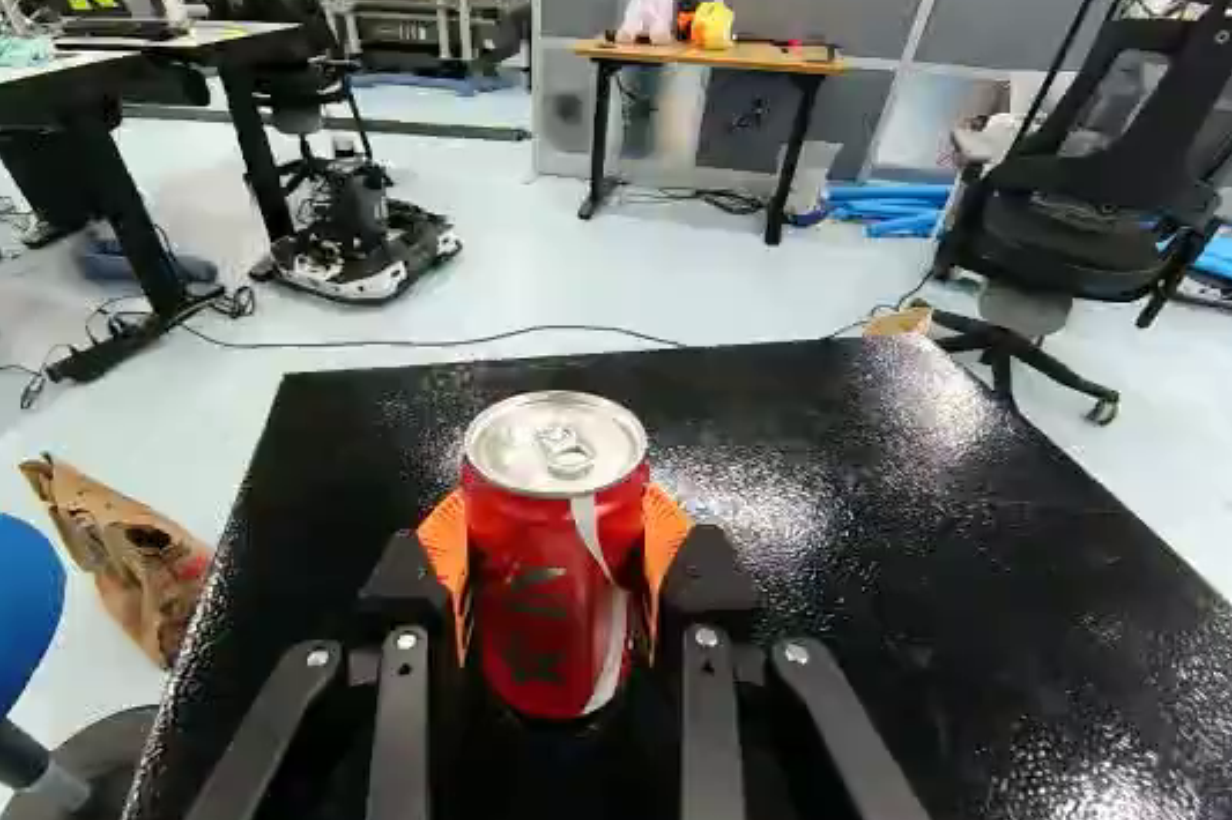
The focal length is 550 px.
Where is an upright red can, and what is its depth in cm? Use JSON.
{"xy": [551, 557], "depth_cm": 16.0}
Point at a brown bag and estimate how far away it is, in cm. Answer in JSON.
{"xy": [128, 548], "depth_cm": 84.7}
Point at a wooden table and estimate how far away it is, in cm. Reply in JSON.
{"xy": [706, 56], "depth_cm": 209.7}
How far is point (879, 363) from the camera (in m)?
0.392
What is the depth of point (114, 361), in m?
1.685
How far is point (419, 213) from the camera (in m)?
2.219
